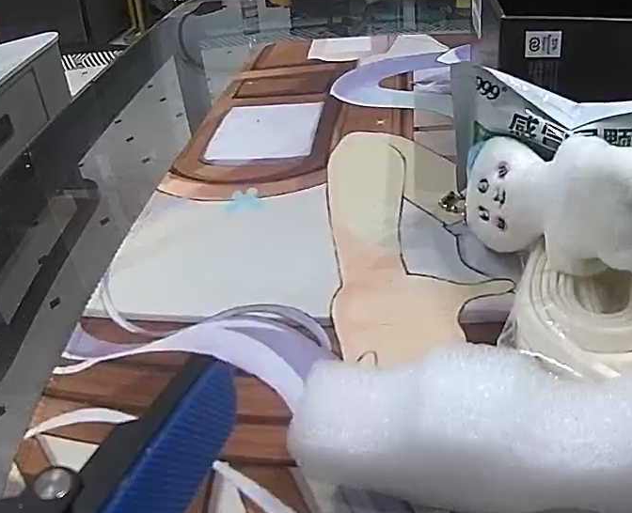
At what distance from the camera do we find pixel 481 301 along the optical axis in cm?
17.8

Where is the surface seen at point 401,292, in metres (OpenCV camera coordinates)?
(0.028, 0.012, 0.188)

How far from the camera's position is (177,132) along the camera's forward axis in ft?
1.12

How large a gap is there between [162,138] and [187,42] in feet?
0.98

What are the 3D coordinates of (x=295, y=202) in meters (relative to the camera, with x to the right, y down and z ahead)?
(-0.009, -0.022, 0.240)

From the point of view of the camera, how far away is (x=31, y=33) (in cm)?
208.3

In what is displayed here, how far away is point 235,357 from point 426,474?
0.270 feet

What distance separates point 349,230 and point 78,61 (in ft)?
7.13

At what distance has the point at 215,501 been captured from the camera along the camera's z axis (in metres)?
0.14

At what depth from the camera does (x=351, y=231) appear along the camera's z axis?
0.22 m

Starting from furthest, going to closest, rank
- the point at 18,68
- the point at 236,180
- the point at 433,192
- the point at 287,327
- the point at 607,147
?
the point at 18,68 > the point at 236,180 > the point at 433,192 > the point at 287,327 > the point at 607,147

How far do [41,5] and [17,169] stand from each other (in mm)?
2145

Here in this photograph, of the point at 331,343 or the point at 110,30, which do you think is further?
the point at 110,30

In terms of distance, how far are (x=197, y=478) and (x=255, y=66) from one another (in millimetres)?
329

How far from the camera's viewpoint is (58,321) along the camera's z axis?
208 mm

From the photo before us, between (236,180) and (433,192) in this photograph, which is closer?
(433,192)

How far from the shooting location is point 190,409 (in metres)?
0.10

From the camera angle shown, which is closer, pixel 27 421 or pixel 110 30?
pixel 27 421

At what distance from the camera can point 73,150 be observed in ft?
1.11

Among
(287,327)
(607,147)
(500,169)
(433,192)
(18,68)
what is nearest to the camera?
(607,147)

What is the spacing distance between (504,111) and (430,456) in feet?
0.36

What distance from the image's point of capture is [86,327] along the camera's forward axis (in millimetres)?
196

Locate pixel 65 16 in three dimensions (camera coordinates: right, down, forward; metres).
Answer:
(-1.060, -0.886, 2.021)
